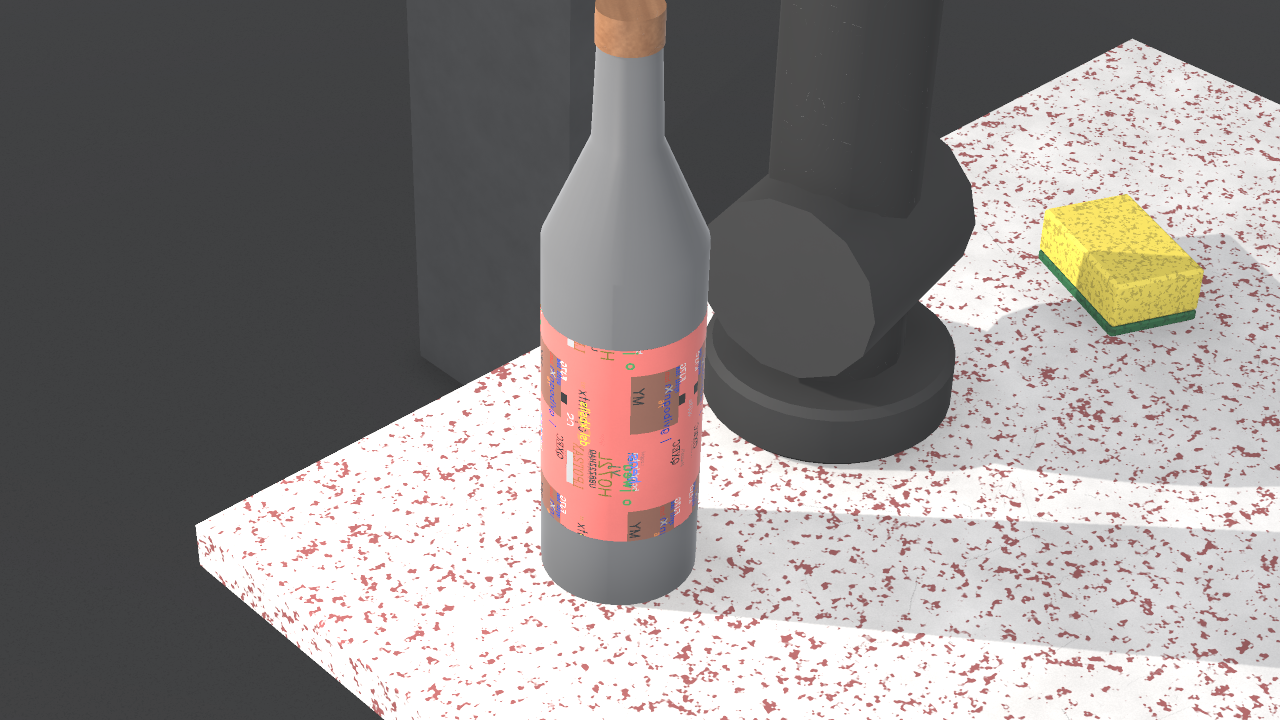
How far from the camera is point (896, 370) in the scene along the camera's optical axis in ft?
4.05

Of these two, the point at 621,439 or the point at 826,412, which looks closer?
the point at 621,439

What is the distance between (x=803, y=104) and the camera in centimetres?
114.1

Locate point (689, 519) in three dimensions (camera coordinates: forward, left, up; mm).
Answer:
(1130, -24, -76)

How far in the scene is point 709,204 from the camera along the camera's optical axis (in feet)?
10.29

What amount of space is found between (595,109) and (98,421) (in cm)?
183.0

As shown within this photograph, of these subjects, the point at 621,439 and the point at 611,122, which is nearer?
the point at 611,122

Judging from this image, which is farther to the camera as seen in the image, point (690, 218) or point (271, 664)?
point (271, 664)

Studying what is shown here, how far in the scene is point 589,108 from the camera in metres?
2.44

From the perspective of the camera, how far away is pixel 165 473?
2656mm

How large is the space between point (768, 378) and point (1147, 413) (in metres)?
0.21

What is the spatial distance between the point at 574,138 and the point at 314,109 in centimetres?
95.6

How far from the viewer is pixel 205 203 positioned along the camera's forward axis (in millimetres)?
3112

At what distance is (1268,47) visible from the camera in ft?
11.57

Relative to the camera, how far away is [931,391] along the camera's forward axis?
122.6 centimetres

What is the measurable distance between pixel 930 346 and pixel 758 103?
2134 millimetres

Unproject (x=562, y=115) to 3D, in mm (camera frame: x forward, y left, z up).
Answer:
(2438, 80, 251)

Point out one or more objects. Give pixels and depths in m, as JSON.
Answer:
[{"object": "sponge", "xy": [1120, 265], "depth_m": 1.322}]
